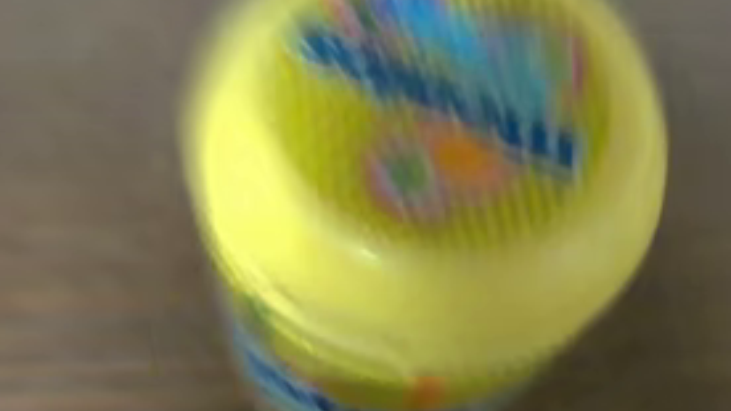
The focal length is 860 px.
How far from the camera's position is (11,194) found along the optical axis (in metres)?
0.188

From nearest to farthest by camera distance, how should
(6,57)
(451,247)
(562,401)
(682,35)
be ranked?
(451,247)
(562,401)
(6,57)
(682,35)

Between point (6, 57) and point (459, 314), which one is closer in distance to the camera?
point (459, 314)

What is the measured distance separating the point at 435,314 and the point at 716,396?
0.116 m

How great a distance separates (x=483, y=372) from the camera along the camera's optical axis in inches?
3.74

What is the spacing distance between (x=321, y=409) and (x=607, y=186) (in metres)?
0.051

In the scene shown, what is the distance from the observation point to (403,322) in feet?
0.296

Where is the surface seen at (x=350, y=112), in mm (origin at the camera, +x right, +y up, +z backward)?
(-2, 10, -93)

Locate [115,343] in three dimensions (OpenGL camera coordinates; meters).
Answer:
(-0.052, -0.028, -0.176)

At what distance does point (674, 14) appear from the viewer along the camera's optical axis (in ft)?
0.745

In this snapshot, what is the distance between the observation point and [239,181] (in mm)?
93

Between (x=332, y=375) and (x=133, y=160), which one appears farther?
(x=133, y=160)

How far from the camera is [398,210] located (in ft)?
0.294

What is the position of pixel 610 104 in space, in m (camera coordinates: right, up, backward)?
(0.027, 0.011, -0.096)

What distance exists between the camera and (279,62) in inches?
3.78

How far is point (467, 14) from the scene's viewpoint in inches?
3.91

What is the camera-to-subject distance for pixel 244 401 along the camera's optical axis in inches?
6.81

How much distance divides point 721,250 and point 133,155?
13.5 cm

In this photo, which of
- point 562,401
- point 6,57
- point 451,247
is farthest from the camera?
point 6,57

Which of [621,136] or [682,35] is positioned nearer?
[621,136]

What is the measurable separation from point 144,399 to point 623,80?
11.6 centimetres

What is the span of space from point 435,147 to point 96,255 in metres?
0.114
